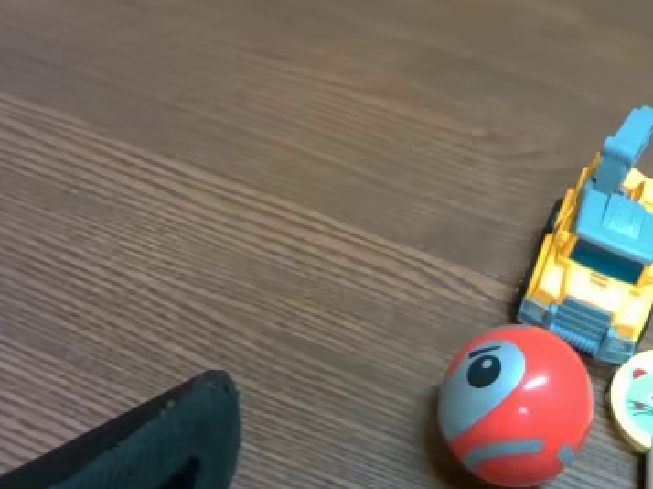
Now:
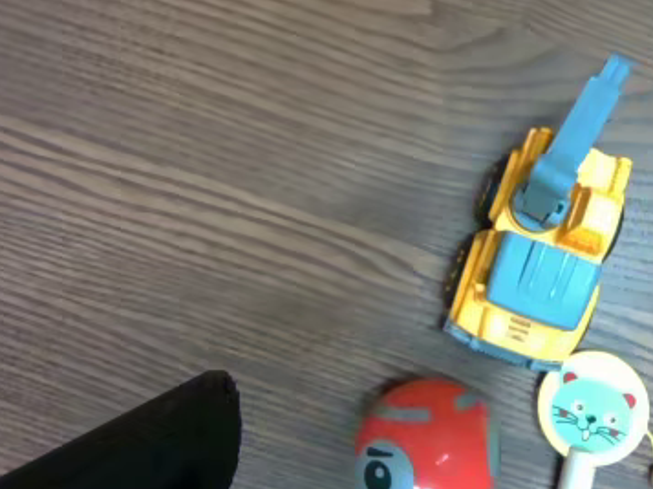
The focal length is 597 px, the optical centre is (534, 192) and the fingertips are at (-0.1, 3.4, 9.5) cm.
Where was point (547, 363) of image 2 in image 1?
[621, 339]
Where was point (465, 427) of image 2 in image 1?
[565, 355]
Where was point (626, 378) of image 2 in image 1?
out of view
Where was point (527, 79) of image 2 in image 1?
[562, 180]
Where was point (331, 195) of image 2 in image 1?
[407, 229]
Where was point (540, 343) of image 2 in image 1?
[617, 299]
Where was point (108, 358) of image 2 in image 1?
[172, 326]
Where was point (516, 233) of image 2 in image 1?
[592, 193]
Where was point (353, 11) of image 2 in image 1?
[428, 127]
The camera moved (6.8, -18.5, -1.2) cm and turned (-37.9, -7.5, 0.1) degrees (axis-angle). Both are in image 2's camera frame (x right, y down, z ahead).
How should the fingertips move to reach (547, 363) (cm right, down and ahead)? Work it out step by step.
Match in image 1: (621, 339)
Lens distortion: small
Without the rotation = (621, 339) rotated by (37.9, 7.5, -0.1) degrees = (714, -77)
Disparity in y = -77 - 363 = -440 px
Pixels from centre = -77 - 192 = -269 px
Depth = (focal length * move down - pixels from centre * move ahead) / disparity = (597 * (-18.5) - (-269) * (-1.2)) / (-440) = (-11044.5 - 322.8) / (-440) = -11367.3 / (-440) = 25.8 cm
Right of the camera = (x - centre x) * depth / focal length = (547 - 534) * 25.8 / 597 = 0.6 cm
Down from the camera = (y - centre y) * depth / focal length = (363 - 192) * 25.8 / 597 = 7.4 cm
Offset = (right, down, depth) - fingertips = (0.6, 7.4, 25.8) - (-0.1, 3.4, 9.5) = (0.7, 4.0, 16.3) cm
If I closed now, would that point be between the fingertips? no
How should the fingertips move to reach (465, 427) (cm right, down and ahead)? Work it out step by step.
Match in image 1: (565, 355)
Lens distortion: small
Without the rotation = (565, 355) rotated by (37.9, 7.5, -0.1) degrees = (651, -58)
Disparity in y = -58 - 427 = -485 px
Pixels from centre = -58 - 192 = -250 px
Depth = (focal length * move down - pixels from centre * move ahead) / disparity = (597 * (-18.5) - (-250) * (-1.2)) / (-485) = (-11044.5 - 300) / (-485) = -11344.5 / (-485) = 23.4 cm
Right of the camera = (x - centre x) * depth / focal length = (465 - 534) * 23.4 / 597 = -2.7 cm
Down from the camera = (y - centre y) * depth / focal length = (427 - 192) * 23.4 / 597 = 9.2 cm
Offset = (right, down, depth) - fingertips = (-2.7, 9.2, 23.4) - (-0.1, 3.4, 9.5) = (-2.6, 5.8, 13.9) cm
If I closed now, would that point be between the fingertips? no
